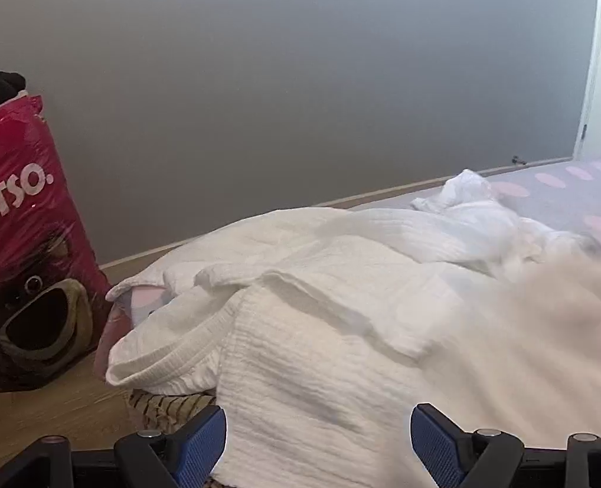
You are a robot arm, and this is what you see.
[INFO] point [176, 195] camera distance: 51.8 in.
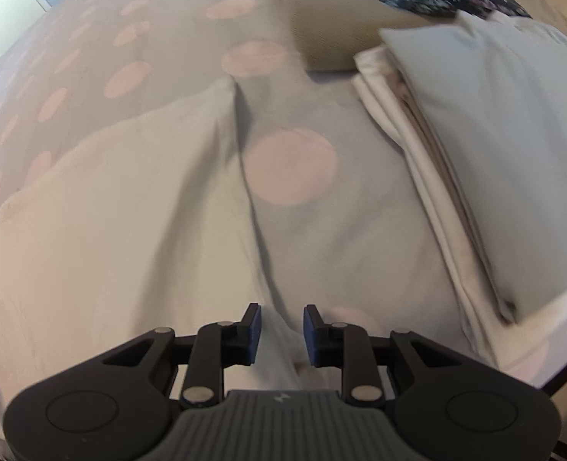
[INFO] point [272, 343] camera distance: 6.6 in.
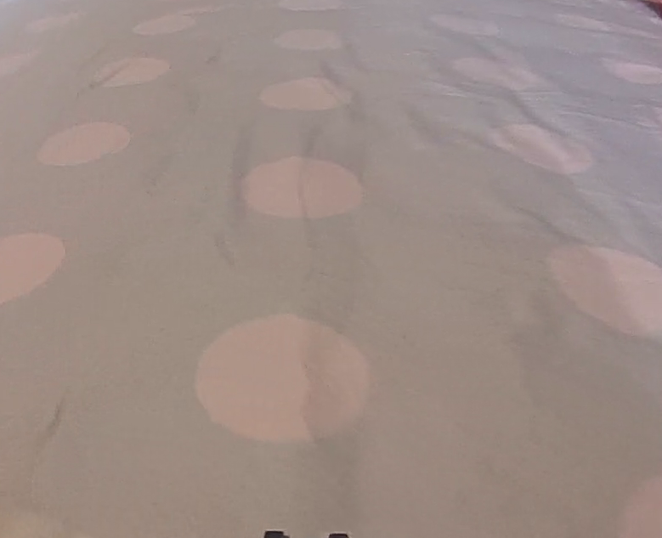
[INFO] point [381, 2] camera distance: 28.3 in.
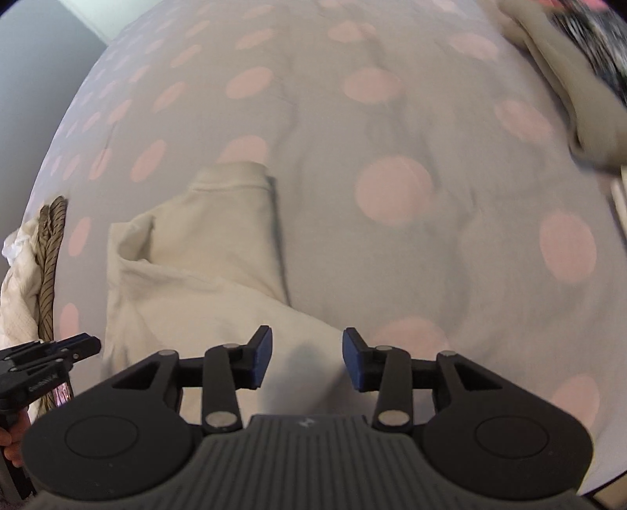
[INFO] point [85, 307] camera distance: 14.1 in.
